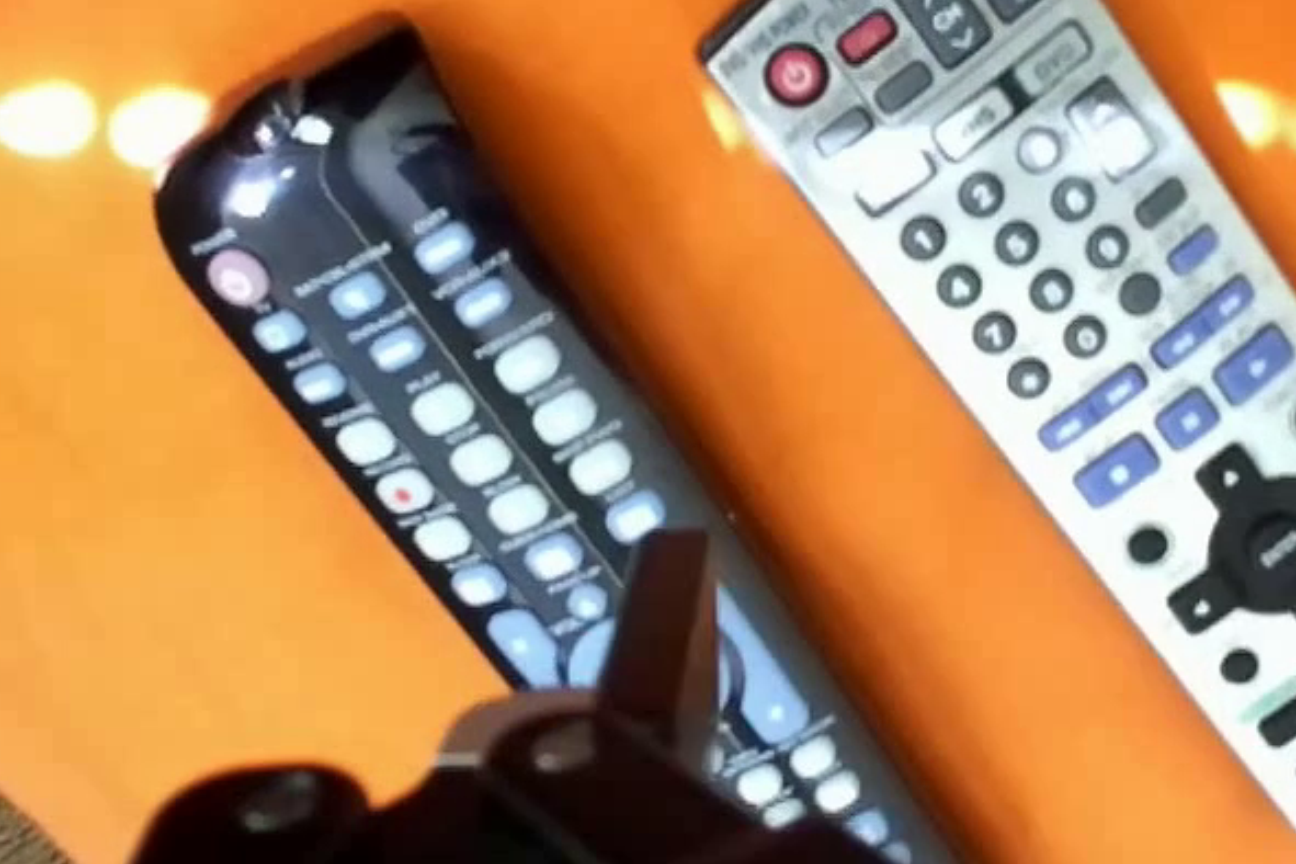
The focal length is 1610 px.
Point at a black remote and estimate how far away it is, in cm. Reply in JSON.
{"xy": [340, 224], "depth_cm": 21.6}
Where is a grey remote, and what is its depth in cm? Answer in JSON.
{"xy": [924, 66], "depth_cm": 22.5}
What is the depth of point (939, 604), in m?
0.26
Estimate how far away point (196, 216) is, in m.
0.22
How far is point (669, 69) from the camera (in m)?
0.23
